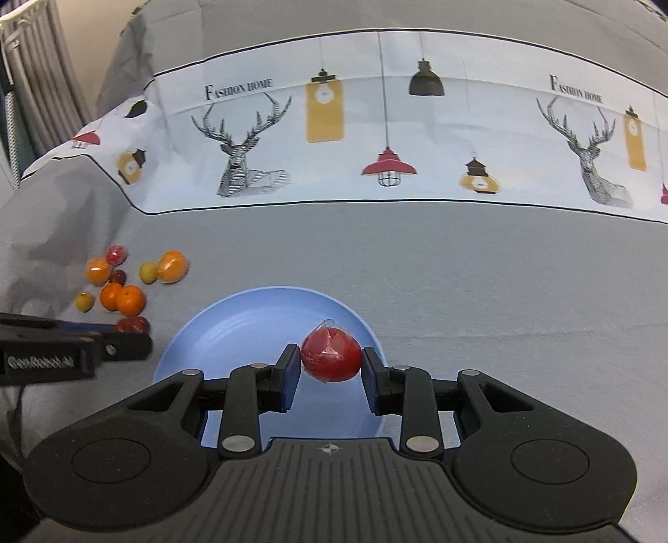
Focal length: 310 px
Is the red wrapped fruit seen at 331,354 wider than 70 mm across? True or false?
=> false
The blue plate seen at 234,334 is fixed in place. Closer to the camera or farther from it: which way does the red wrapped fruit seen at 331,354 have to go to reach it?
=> farther
